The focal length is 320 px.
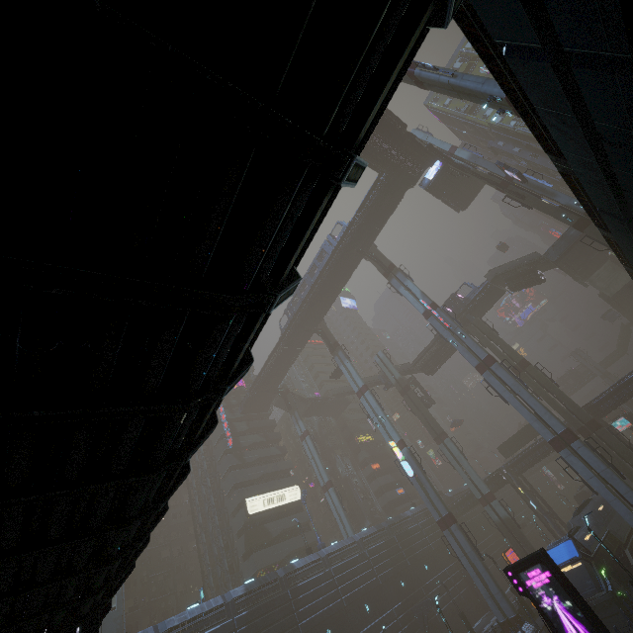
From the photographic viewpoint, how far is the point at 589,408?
40250 mm

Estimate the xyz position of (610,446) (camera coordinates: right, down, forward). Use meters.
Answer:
(31.06, 13.73, 33.41)

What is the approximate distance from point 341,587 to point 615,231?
42.7 metres

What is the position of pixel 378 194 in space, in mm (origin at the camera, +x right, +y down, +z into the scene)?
(8075, -15956, 41344)

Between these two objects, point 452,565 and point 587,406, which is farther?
point 452,565

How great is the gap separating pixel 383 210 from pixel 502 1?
42239 mm

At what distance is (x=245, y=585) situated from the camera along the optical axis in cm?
3216

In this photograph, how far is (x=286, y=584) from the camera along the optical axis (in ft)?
110

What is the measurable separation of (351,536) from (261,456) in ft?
69.0

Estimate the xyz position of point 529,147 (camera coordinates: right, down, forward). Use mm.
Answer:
(31083, -24593, 46156)

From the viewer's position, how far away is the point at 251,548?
45938 millimetres

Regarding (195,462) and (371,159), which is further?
(195,462)

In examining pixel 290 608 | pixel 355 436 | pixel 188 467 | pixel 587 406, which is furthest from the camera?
pixel 355 436

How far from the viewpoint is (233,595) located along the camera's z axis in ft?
101

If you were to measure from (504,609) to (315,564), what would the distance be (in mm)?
19119

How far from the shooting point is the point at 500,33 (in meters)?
3.72

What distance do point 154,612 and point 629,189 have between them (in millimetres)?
80003

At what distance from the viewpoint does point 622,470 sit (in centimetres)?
3222

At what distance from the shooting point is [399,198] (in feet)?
141

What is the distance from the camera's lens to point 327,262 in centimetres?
4631

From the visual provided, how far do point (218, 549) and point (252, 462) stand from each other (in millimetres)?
13777

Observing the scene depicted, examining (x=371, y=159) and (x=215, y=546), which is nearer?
(x=371, y=159)

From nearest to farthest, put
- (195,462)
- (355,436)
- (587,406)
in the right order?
(587,406) → (195,462) → (355,436)
